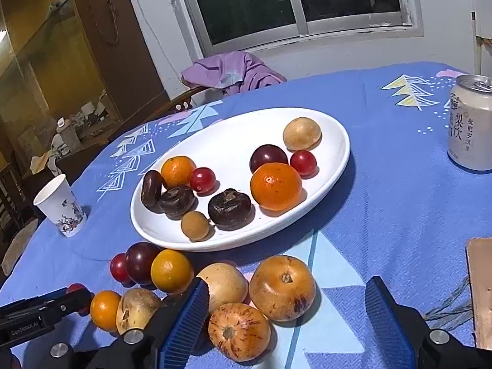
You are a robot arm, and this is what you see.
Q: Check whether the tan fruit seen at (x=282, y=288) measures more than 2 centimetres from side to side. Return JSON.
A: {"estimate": true}
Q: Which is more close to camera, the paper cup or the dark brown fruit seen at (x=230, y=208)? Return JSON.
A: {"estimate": "dark brown fruit"}
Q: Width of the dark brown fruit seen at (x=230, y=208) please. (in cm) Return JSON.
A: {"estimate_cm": 4.0}
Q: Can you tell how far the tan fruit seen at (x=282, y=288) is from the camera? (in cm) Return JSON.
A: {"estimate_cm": 17.0}
